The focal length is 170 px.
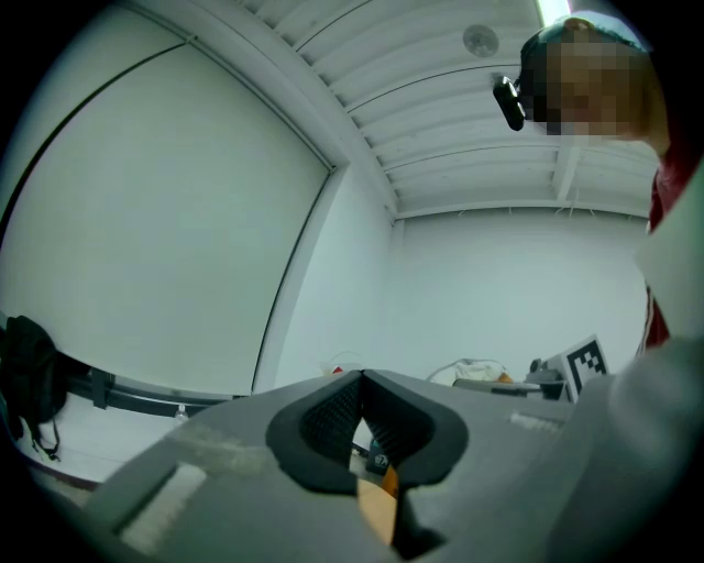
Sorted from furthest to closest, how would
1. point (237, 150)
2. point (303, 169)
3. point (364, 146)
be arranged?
point (364, 146)
point (303, 169)
point (237, 150)

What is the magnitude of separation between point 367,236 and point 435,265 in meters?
0.775

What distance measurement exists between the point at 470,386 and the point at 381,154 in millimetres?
1972

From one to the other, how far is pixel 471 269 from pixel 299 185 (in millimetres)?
1725

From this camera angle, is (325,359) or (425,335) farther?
(425,335)

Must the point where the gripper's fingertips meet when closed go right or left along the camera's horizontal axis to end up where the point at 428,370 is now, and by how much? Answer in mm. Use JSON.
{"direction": "right", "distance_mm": 648}

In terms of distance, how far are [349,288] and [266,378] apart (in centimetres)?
86.3

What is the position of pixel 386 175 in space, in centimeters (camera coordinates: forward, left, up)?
(168.7, -36.1, 123.2)

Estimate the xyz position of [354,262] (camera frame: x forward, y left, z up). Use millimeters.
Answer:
(1395, 2, 176)

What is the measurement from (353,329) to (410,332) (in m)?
0.577

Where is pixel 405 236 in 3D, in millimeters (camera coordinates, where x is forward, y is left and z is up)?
(1979, -626, 575)

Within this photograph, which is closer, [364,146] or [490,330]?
[490,330]

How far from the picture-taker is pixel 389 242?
199.7 cm

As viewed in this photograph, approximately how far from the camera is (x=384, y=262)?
1867 mm

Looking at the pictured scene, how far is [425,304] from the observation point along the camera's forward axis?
5.145 ft

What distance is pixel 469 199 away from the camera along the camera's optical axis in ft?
4.936

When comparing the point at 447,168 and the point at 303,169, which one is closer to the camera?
the point at 303,169

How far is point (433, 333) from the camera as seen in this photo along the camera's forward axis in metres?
1.425

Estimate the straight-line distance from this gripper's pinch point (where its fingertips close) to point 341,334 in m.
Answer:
1.203

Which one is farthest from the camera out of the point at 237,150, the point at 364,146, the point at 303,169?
the point at 364,146

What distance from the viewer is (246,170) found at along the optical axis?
0.801 meters

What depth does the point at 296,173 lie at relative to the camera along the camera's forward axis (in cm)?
110.4

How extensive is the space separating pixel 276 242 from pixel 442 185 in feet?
5.944

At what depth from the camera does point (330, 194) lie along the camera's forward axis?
1237 mm

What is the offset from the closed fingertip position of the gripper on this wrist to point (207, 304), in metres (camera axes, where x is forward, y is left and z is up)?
(0.569, 0.758, -0.054)

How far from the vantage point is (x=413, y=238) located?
1.919 metres

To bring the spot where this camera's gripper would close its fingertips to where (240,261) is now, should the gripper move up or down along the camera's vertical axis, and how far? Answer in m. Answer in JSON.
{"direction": "up", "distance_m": 0.177}
